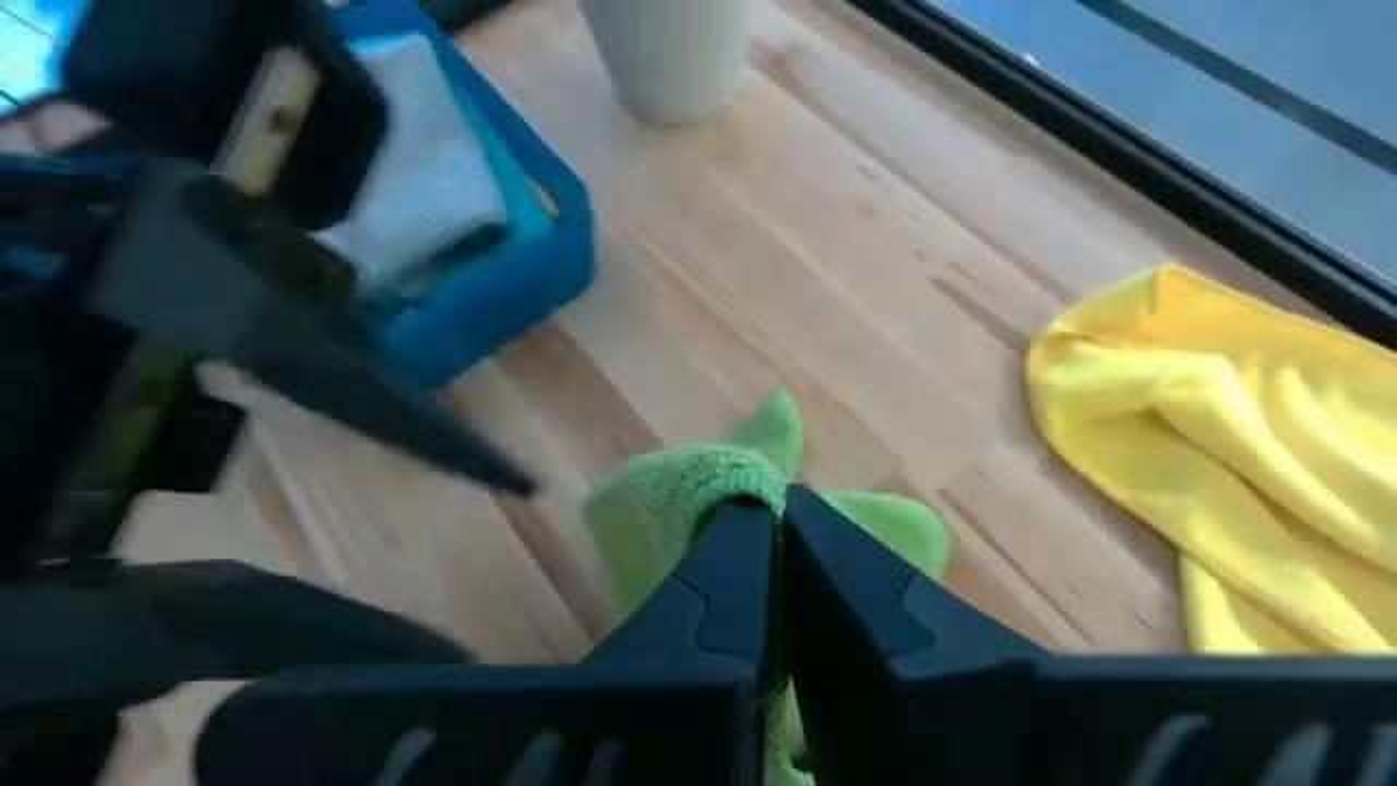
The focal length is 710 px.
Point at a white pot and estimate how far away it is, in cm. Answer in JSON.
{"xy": [671, 42], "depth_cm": 41.7}
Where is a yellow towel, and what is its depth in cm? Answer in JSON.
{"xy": [1214, 405], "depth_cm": 32.4}
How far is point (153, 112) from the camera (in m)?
0.128
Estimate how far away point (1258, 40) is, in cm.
170.2
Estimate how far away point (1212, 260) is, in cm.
39.8
